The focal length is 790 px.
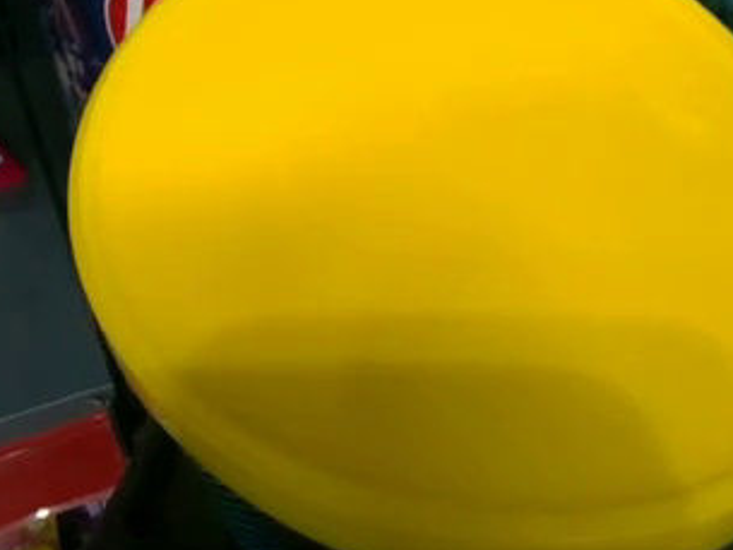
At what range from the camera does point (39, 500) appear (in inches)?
12.76

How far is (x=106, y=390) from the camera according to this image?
32.8 centimetres

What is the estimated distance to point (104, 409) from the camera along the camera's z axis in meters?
0.326

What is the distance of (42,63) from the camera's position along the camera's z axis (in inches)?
19.45

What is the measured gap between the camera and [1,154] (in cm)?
42.2

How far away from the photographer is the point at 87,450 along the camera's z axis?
325mm

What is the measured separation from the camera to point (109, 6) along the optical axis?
240mm

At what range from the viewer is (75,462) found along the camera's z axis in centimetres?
32.5
